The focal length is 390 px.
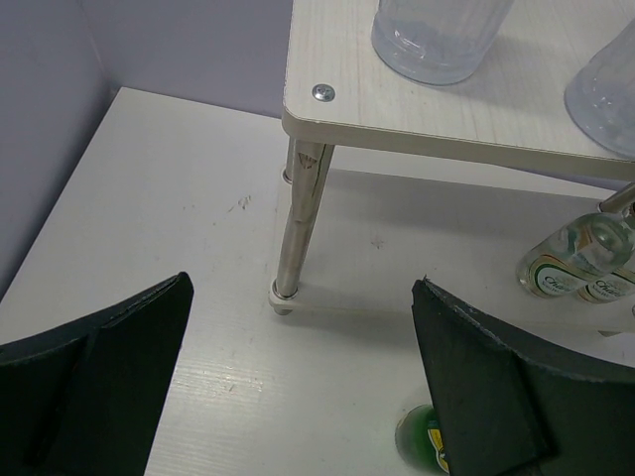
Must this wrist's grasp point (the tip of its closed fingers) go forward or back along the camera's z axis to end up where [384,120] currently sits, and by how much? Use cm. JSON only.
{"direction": "forward", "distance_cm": 4.7}

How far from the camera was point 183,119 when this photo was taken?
0.62 m

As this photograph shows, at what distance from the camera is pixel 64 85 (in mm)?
524

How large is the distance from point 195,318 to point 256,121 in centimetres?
33.6

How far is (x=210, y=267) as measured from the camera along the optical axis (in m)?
0.51

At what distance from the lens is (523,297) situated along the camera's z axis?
1.580 ft

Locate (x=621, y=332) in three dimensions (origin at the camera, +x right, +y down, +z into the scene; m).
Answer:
(0.437, 0.132, 0.550)

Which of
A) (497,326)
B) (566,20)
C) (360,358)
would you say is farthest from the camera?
(360,358)

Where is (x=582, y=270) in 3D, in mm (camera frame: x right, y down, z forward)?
(281, 31, 405)

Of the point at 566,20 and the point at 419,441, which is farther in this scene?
the point at 419,441

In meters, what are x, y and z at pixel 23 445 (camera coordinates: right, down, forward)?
(-0.052, 0.036, 0.068)

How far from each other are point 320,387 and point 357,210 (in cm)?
22.4

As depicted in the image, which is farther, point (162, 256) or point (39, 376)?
point (162, 256)

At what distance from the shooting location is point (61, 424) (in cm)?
7.6

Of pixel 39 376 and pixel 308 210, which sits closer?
pixel 39 376

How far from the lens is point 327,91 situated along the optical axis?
201 mm

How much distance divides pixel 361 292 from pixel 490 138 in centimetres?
28.2

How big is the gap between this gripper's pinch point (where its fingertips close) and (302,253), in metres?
0.20

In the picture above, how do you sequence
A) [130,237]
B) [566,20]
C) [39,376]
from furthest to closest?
[130,237] → [566,20] → [39,376]

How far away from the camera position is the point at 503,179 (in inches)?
24.58

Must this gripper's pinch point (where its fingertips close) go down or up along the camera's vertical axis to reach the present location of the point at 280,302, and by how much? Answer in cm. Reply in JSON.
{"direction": "down", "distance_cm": 5.2}

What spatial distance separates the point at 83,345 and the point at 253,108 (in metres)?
0.61

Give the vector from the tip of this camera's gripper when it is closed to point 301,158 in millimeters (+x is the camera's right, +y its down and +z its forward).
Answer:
(-3, -67, 83)

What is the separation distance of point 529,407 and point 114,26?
26.11 inches

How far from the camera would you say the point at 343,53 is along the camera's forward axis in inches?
8.56

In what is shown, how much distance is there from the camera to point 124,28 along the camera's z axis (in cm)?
54.3

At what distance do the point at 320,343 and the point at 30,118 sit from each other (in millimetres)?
453
